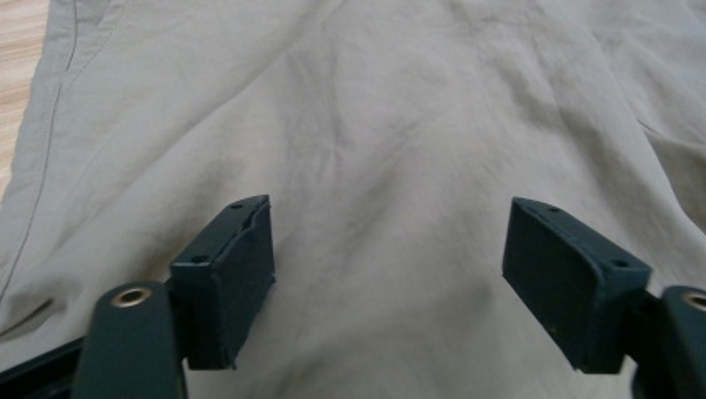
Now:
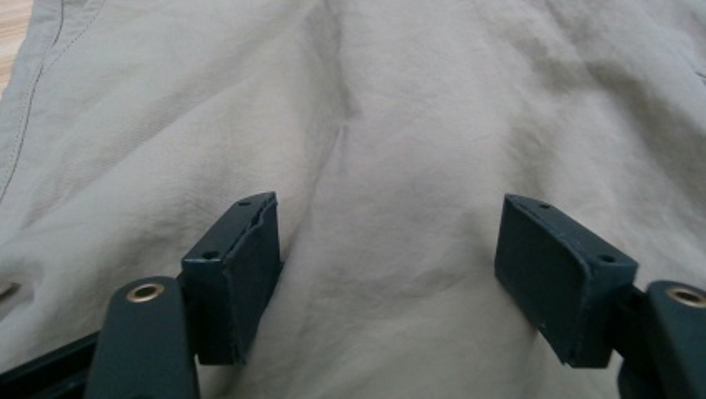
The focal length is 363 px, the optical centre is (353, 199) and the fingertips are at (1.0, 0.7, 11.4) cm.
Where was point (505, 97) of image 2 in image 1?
[487, 121]
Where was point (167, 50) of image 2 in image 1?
[177, 73]
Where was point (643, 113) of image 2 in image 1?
[599, 160]
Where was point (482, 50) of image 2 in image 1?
[470, 75]
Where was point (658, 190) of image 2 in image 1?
[605, 224]
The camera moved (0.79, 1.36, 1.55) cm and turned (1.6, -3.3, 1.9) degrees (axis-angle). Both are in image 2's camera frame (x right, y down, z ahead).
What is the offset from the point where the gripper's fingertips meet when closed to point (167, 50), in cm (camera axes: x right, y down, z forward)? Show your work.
Match in image 1: (177, 73)
Lens distortion: small
Without the rotation = (177, 73) rotated by (-1.6, 3.3, -1.9) degrees = (200, 93)
Shift in y = 93 - 50 = 43 px
Pixels from centre = 93 - 199 = -106 px
Depth = (focal length * move down - pixels from centre * move ahead) / shift = (363 * 1.36 - (-106) * 1.55) / 43 = (493.68 - (-164.3)) / 43 = 657.98 / 43 = 15.3 cm
Right of the camera = (x - centre x) * depth / focal length = (167 - 353) * 15.3 / 363 = -7.8 cm
Down from the camera = (y - centre y) * depth / focal length = (50 - 199) * 15.3 / 363 = -6.3 cm
Offset = (right, down, depth) - fingertips = (-7.8, -6.3, 15.3) - (1.0, 0.7, 11.4) = (-8.8, -7.0, 3.9) cm
Between the fingers? no
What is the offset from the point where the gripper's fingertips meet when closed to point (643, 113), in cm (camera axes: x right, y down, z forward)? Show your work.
Match in image 1: (599, 160)
Lens distortion: small
Without the rotation = (599, 160) rotated by (-1.6, 3.3, -1.9) degrees = (629, 160)
Shift in y = 160 - 113 = 47 px
Pixels from centre = 160 - 199 = -39 px
Depth = (focal length * move down - pixels from centre * move ahead) / shift = (363 * 1.36 - (-39) * 1.55) / 47 = (493.68 - (-60.45)) / 47 = 554.13 / 47 = 11.8 cm
Right of the camera ≈ 9.6 cm
Down from the camera ≈ -2.8 cm
Offset = (right, down, depth) - fingertips = (9.6, -2.8, 11.8) - (1.0, 0.7, 11.4) = (8.6, -3.5, 0.4) cm
Between the fingers? no
